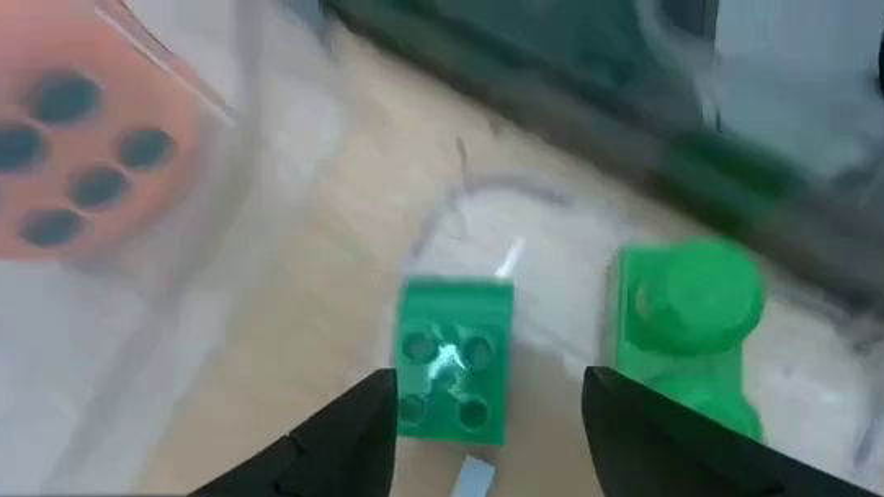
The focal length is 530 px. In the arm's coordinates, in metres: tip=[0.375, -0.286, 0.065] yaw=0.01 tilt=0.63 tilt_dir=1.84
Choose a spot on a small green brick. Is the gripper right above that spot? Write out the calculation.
Small green brick: at (456, 360)
Where the gripper would land: (497, 395)
Offset right in the image ≈ -0.011 m
Offset up in the image ≈ 0.009 m
Image right, in the arm's axes = (cos(yaw), sin(yaw)) = (cos(0.01), sin(0.01)) = (1.000, 0.010)
Image up, in the arm's axes = (-sin(yaw), cos(yaw)) = (-0.010, 1.000)
Move = offset right × image right + offset up × image up = -0.011 × (1.000, 0.010) + 0.009 × (-0.010, 1.000) = (-0.011, 0.009) m
Goal = tip + move = (0.375, -0.286) + (-0.011, 0.009) = (0.364, -0.277) m
Length of the move = √((-0.011)² + 0.009²) = 0.014 m
Lined up (within 0.02 m)? 0.014 < 0.02, so yes
